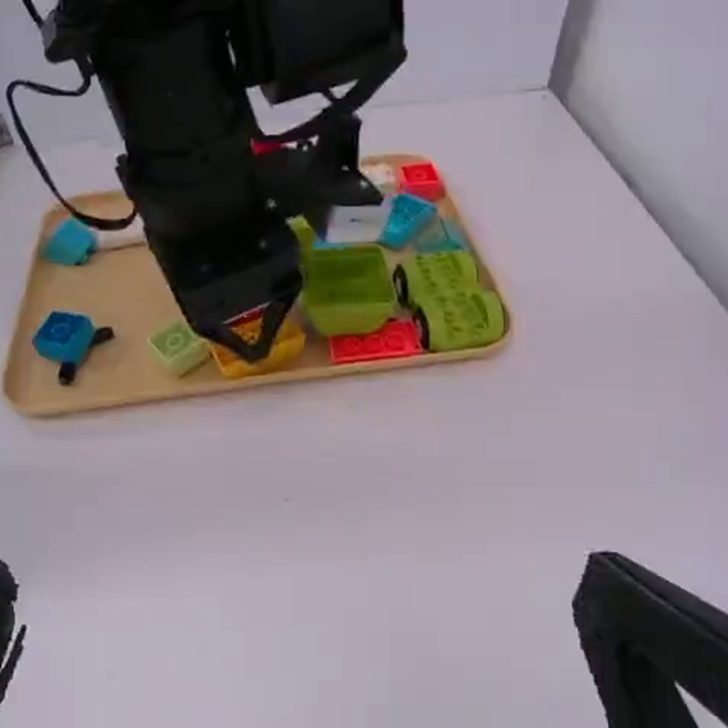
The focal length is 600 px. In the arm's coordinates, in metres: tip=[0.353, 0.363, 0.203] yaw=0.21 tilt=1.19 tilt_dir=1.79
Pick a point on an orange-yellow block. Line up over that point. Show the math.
Orange-yellow block: pixel (264, 354)
Going straight down, the gripper lands: below the picture
Gap right in the picture: about -0.028 m
Gap up in the picture: about 0.219 m
Picture right, in the arm's axes = (cos(yaw), sin(yaw)) = (cos(0.21), sin(0.21)) = (0.978, 0.208)
Picture up, in the arm's axes = (-sin(yaw), cos(yaw)) = (-0.208, 0.978)
Move = gap right * picture right + gap up * picture up = -0.028 * (0.978, 0.208) + 0.219 * (-0.208, 0.978) = (-0.073, 0.208) m
New position = tip + move = (0.353, 0.363) + (-0.073, 0.208) = (0.280, 0.571) m
Distance to move = sqrt((-0.073)^2 + 0.208^2) = 0.220 m
Lined up before the move (within 0.02 m)? 0.220 >= 0.02, so no
